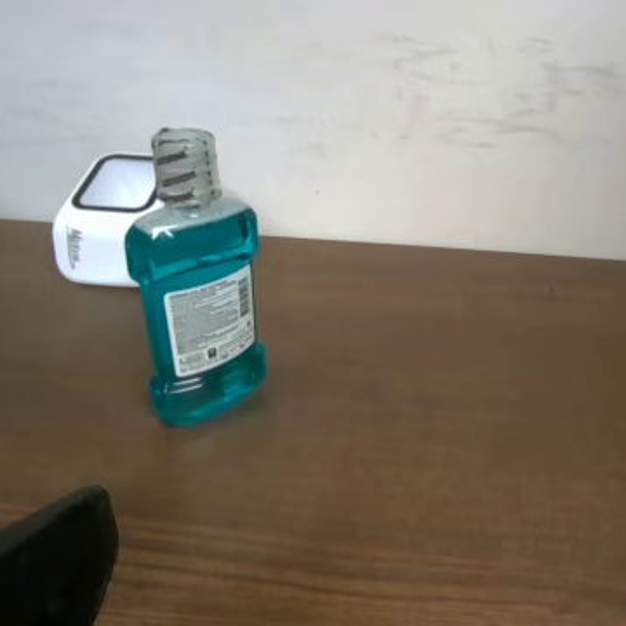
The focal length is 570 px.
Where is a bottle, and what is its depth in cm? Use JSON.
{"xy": [192, 242], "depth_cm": 30.5}
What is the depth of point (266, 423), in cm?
36.4
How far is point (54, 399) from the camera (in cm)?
37.1
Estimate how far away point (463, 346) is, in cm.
45.8
